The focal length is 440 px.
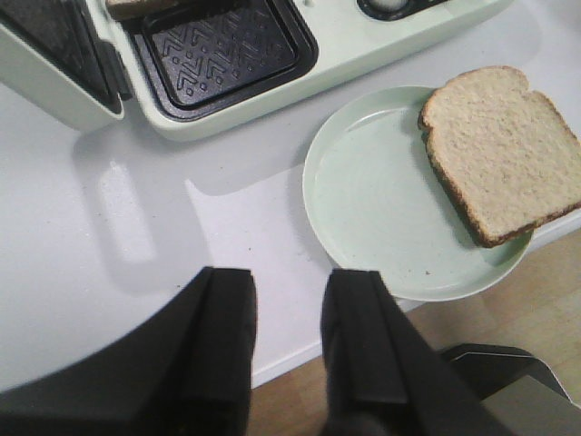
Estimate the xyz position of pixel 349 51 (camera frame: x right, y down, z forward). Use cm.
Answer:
(4.5, -11.5, 35.2)

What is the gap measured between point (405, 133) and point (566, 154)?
0.12 metres

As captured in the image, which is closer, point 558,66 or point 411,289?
point 411,289

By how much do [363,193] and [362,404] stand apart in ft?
0.99

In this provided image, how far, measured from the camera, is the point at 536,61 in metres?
0.41

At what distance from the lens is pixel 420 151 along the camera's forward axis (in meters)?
0.38

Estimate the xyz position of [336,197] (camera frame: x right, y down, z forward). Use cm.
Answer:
(3.7, 0.0, 36.6)

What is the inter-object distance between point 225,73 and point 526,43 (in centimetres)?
28.1

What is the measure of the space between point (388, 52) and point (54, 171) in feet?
0.99

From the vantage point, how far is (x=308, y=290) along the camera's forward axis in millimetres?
347

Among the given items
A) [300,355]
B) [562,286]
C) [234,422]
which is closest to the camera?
[234,422]

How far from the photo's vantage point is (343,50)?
1.155 feet

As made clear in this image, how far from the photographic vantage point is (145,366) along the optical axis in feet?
0.23

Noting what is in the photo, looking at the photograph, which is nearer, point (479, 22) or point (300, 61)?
point (300, 61)

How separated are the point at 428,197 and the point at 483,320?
840mm

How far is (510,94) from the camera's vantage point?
14.21 inches

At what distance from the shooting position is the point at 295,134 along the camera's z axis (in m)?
0.39

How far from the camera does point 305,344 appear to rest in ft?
1.09

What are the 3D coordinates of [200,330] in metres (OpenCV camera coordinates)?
(-0.018, 0.026, 0.088)

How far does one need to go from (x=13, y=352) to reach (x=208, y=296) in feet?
1.05

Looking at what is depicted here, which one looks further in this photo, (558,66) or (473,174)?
(558,66)

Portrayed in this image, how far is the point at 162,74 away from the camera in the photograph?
1.163ft

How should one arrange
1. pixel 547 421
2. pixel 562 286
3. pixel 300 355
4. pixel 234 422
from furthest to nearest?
pixel 562 286 → pixel 547 421 → pixel 300 355 → pixel 234 422
